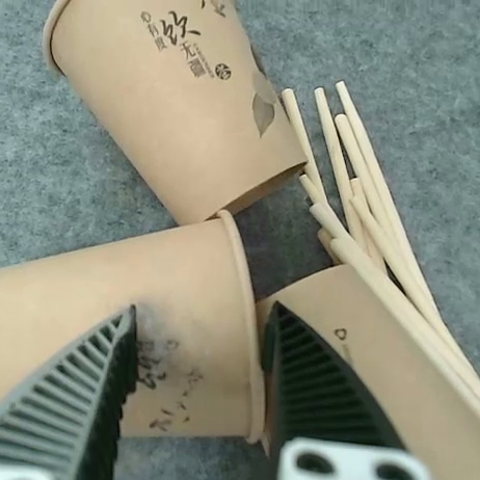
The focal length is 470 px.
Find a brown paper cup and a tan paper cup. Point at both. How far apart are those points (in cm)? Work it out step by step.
Brown paper cup: at (8, 317), depth ≈ 13.7 cm
Tan paper cup: at (165, 72), depth ≈ 13.9 cm
Difference across the image ≈ 8.5 cm
Depth difference = 13.9 - 13.7 = 0.2 cm
Straight-line distance = sqrt(difference across the image^2 + depth difference^2) = sqrt(8.5^2 + 0.2^2) = 8.5 cm
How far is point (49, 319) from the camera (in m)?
0.134
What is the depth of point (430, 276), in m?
0.206
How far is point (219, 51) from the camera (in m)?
0.140
